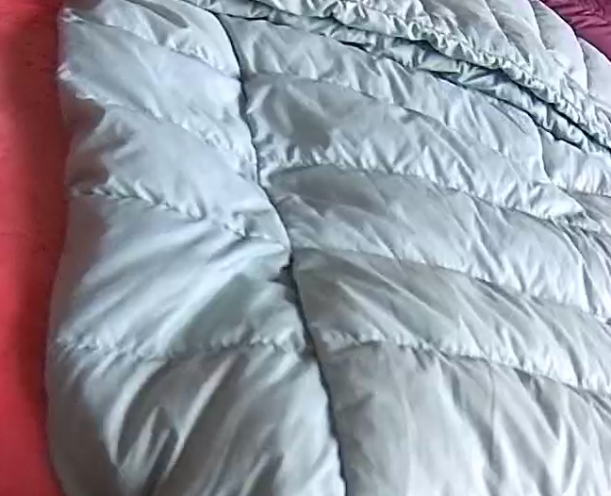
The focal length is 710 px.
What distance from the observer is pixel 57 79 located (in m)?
0.21

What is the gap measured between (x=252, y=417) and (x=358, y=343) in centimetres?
4.0

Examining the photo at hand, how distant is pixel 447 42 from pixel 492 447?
0.677ft

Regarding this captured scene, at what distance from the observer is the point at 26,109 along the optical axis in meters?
0.22

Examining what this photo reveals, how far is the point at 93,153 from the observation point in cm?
19.5

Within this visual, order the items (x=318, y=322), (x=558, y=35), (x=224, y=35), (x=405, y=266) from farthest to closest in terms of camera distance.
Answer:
(x=558, y=35), (x=224, y=35), (x=405, y=266), (x=318, y=322)

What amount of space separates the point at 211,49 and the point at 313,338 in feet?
0.43

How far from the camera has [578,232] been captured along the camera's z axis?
0.29 m

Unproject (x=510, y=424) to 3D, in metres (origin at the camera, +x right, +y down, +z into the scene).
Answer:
(0.059, 0.049, 0.190)

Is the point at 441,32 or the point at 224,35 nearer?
the point at 224,35

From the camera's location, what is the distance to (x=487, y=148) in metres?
0.29

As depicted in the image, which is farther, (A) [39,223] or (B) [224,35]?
(B) [224,35]

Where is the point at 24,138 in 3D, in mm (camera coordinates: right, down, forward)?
(-87, -38, 208)

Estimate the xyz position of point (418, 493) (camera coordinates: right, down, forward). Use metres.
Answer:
(0.027, 0.059, 0.160)

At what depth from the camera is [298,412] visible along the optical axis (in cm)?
16.4

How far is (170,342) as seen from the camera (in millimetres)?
168

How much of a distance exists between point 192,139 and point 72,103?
0.130 feet

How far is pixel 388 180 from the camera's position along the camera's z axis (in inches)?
9.79

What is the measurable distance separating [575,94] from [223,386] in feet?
0.94

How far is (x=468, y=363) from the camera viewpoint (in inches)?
7.75

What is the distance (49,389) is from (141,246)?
0.04 meters

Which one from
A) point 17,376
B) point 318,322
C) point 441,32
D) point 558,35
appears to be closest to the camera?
point 17,376

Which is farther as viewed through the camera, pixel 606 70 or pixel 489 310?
pixel 606 70
